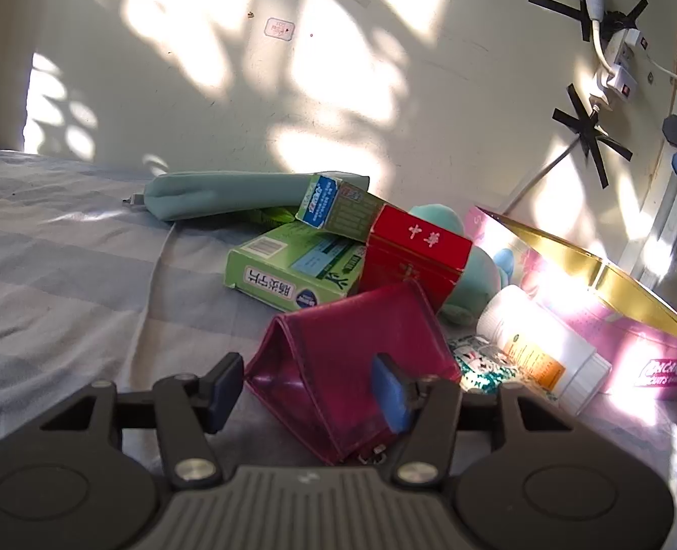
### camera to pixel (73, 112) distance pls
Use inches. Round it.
The camera is 15 in from pixel (73, 112).

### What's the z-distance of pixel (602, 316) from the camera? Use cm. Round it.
About 23 cm from the camera.

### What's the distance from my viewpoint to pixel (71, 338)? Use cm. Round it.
Roughly 15 cm from the viewpoint.

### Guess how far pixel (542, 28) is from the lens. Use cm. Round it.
Close to 41 cm.

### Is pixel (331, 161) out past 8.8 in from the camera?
yes

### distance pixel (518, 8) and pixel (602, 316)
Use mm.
Somewhere around 441 mm.

